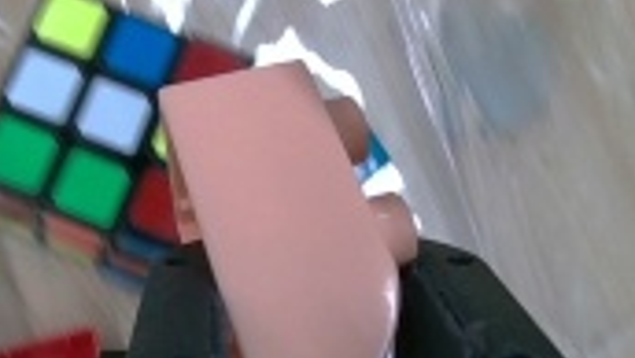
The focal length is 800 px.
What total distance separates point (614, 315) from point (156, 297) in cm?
23.2

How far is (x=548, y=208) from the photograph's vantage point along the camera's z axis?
28.6cm

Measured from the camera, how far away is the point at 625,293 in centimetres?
28.6

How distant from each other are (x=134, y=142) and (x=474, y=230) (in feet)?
0.427

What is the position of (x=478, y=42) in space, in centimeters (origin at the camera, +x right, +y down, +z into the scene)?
(5.6, -4.8, 29.6)

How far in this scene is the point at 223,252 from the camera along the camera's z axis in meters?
0.093

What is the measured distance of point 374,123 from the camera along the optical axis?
27.6 cm

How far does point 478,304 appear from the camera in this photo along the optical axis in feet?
0.283

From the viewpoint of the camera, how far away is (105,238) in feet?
0.619

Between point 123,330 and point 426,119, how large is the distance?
0.124 metres

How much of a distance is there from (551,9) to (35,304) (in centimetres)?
21.1

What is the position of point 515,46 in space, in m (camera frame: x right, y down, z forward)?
(0.070, -0.047, 0.300)

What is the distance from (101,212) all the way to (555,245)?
16.5 cm

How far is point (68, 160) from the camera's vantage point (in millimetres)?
187

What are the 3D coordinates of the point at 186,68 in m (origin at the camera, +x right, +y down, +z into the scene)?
(-0.033, -0.027, 0.201)

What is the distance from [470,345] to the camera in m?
0.078

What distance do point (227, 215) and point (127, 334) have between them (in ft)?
0.497

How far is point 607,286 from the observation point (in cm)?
28.4
